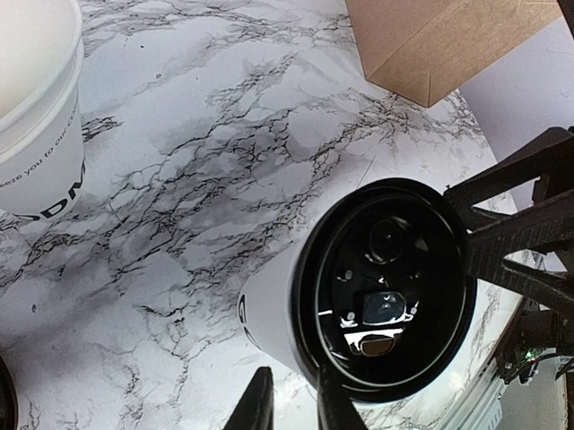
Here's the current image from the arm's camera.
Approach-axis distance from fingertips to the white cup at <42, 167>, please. 0.034 m along the approach axis.
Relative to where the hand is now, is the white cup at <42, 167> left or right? The answer is left.
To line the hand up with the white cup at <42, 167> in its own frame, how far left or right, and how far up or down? Shift 0.106 m to the left and 0.067 m up.
